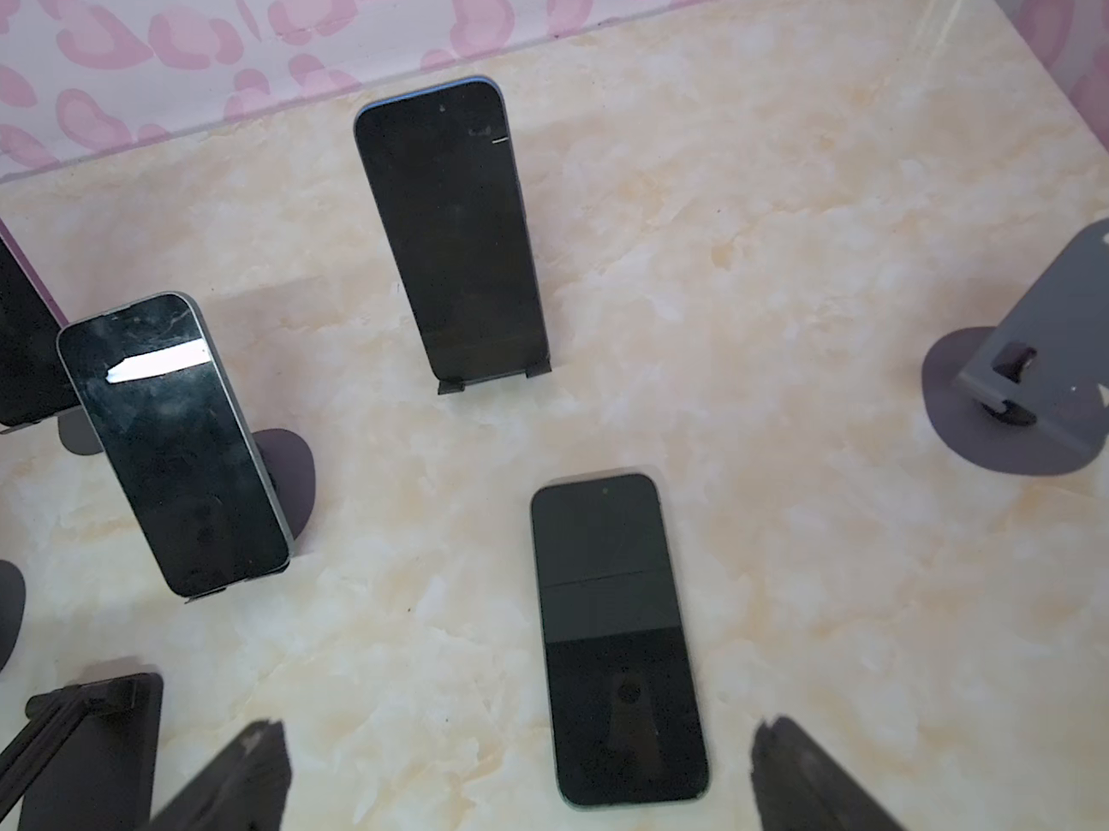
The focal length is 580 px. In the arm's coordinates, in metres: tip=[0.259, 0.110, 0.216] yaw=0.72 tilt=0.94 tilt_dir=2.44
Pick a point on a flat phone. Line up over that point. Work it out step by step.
Flat phone: at (618, 639)
Going straight down, the gripper lands at: (591, 738)
Error right in the picture ≈ 0.017 m
Error up in the picture ≈ 0.040 m
Picture right, in the arm's axes = (cos(yaw), sin(yaw)) = (cos(0.72), sin(0.72)) = (0.752, 0.659)
Picture up, in the arm's axes = (-sin(yaw), cos(yaw)) = (-0.659, 0.752)
Move = error right · picture right + error up · picture up = 0.017 · (0.752, 0.659) + 0.040 · (-0.659, 0.752) = (-0.014, 0.041) m
Target = tip + move = (0.259, 0.110) + (-0.014, 0.041) = (0.245, 0.151) m
Length of the move = √((-0.014)² + 0.041²) = 0.043 m
Already lined up (within 0.02 m)? 0.043 ≥ 0.02, so no
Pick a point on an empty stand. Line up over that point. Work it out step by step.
Empty stand: at (1084, 336)
Going straight down, the gripper lands at: (591, 738)
Error right in the picture ≈ 0.223 m
Error up in the picture ≈ 0.142 m
Picture right, in the arm's axes = (cos(yaw), sin(yaw)) = (cos(0.72), sin(0.72)) = (0.752, 0.659)
Picture up, in the arm's axes = (-sin(yaw), cos(yaw)) = (-0.659, 0.752)
Move = error right · picture right + error up · picture up = 0.223 · (0.752, 0.659) + 0.142 · (-0.659, 0.752) = (0.074, 0.254) m
Target = tip + move = (0.259, 0.110) + (0.074, 0.254) = (0.333, 0.364) m
Length of the move = √(0.074² + 0.254²) = 0.265 m
Already lined up (within 0.02 m)? 0.265 ≥ 0.02, so no
